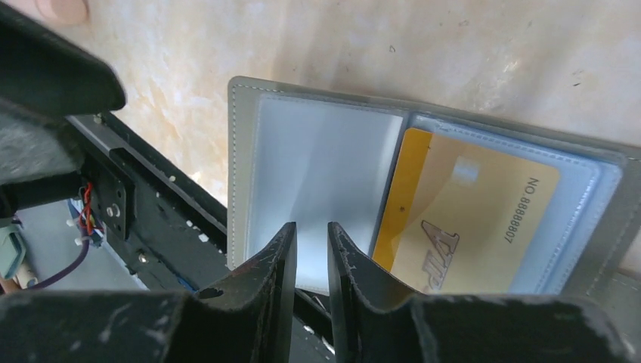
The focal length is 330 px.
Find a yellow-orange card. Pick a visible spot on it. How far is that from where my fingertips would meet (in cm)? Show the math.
Where the fingertips would meet: at (312, 228), depth: about 14.9 cm
Yellow-orange card: at (470, 193), depth: about 12.0 cm
Forward = object depth - fingertip depth = 12.0 - 14.9 = -2.9 cm
Right of the fingertips: about 5.9 cm
Down from the fingertips: about -1.7 cm
Total distance = sqrt(forward^2 + right^2 + down^2) = sqrt((-2.9)^2 + 5.9^2 + (-1.7)^2) = 6.8 cm
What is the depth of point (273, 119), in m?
0.140
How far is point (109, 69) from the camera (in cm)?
9.2
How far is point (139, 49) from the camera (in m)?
0.243
